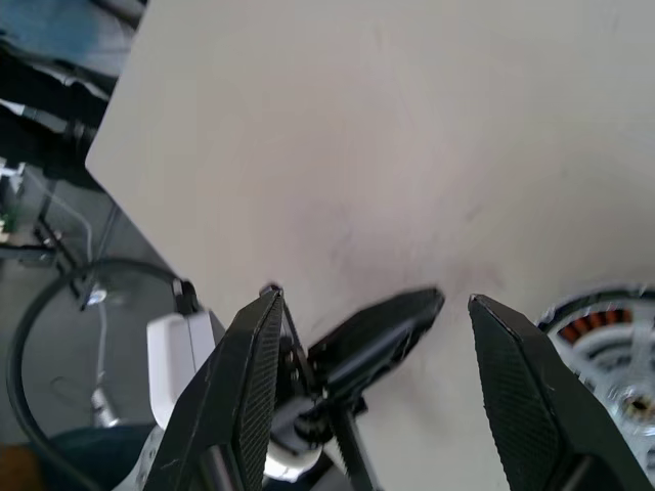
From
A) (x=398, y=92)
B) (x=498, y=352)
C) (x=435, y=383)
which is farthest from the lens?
(x=398, y=92)

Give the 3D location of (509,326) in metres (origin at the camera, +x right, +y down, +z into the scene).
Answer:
(0.039, 0.018, 0.084)

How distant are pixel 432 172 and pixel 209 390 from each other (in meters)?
0.214

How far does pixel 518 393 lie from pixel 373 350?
0.343ft

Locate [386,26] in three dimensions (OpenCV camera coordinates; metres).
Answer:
(0.044, -0.153, 0.285)

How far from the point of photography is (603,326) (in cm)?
17.0

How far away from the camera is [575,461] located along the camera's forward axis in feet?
0.199

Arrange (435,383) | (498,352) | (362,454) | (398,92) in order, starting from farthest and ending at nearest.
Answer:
(398,92) → (435,383) → (362,454) → (498,352)

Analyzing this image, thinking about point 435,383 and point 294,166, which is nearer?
point 435,383

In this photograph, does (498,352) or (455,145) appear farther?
(455,145)

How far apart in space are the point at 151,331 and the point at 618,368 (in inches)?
7.56

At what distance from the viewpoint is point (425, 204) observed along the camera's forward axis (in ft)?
0.827

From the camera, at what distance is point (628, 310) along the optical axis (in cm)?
16.6

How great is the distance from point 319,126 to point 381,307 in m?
0.165

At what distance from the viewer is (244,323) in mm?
85

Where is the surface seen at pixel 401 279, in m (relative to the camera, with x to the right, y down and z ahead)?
(0.048, 0.024, 0.252)

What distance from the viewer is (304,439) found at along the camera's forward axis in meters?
0.184

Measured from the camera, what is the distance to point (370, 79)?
28.6 cm

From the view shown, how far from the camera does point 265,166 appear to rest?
0.330m

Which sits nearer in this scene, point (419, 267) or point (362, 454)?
point (362, 454)

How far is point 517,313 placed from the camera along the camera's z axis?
0.089 meters

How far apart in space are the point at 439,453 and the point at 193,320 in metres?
0.153

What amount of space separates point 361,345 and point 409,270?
0.273 ft
